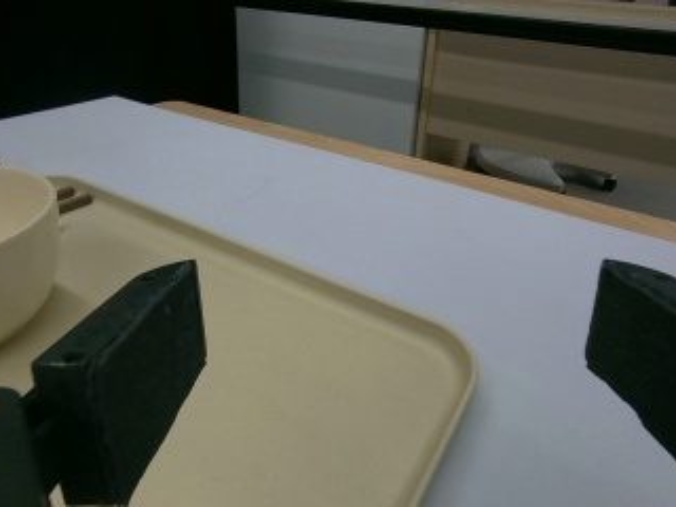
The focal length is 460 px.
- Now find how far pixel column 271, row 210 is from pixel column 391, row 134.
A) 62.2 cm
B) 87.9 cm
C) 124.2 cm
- C
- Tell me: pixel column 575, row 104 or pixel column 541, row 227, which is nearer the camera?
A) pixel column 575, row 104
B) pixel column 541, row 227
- B
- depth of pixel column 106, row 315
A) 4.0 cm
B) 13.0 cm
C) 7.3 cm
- C
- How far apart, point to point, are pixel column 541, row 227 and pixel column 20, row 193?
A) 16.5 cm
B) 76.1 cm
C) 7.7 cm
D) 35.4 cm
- D
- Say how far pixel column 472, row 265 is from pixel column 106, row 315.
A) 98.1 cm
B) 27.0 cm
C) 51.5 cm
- B
